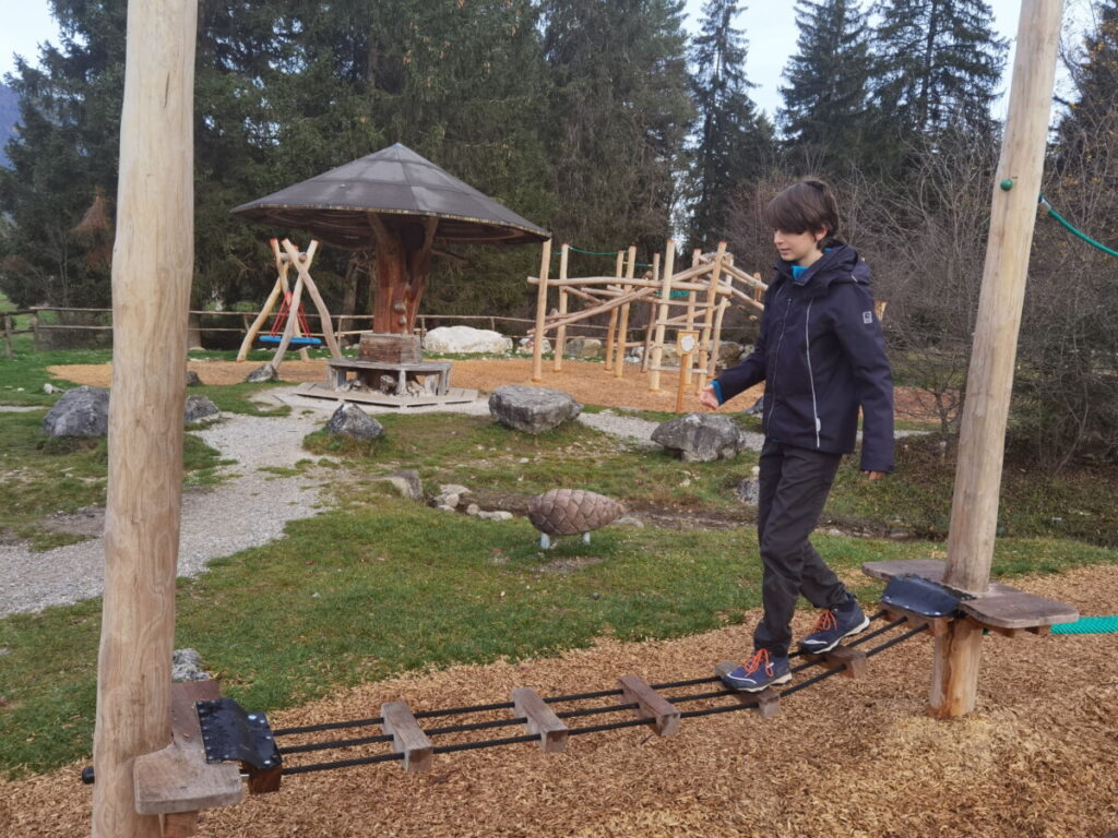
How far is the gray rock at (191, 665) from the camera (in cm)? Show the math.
Endpoints: (172, 675), (210, 675)
Real span ≈ 17.1 cm
Apparent span = 210 − 172 = 38 px
Focal length ≈ 830 px
Distance = focal length × real span / apparent span = 830 × 17.1 / 38 = 373.5 cm
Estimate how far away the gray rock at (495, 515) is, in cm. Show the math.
Endpoints: (478, 515), (513, 516)
Real span ≈ 32.1 cm
Apparent span = √((513 − 478)² + (516 − 515)²) = 35 px
Distance = focal length × real span / apparent span = 830 × 32.1 / 35 = 761.2 cm
